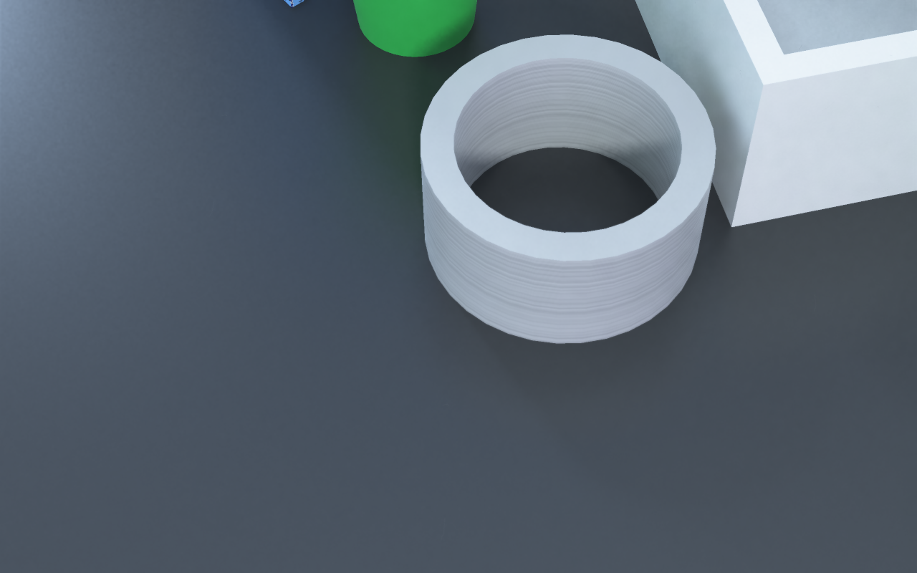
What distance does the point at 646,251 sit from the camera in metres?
0.481

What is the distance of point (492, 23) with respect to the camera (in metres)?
0.601

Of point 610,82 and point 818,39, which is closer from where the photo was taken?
point 610,82

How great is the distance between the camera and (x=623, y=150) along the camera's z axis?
1.813 ft

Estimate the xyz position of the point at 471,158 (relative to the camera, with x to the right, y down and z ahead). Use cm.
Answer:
(0.4, -4.6, 54.1)

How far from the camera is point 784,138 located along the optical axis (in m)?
0.506

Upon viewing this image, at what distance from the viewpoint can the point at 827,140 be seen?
51.3 cm

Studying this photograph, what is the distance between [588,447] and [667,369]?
4.0cm

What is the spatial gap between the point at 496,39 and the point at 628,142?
8.1 cm

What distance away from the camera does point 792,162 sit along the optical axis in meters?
0.518

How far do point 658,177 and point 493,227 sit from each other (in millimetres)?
87

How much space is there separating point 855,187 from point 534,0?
0.153 meters

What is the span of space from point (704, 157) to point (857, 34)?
132 mm

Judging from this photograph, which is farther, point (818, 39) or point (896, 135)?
point (818, 39)

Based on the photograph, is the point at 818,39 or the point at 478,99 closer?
the point at 478,99

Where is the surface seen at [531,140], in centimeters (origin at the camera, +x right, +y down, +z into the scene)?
(2.7, -5.4, 55.9)

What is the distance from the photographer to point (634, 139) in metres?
0.544

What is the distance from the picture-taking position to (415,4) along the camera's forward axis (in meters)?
0.564

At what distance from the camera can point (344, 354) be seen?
20.19 inches

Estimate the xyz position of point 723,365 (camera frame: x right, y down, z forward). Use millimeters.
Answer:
(89, 27, 508)

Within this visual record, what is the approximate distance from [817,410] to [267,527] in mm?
183
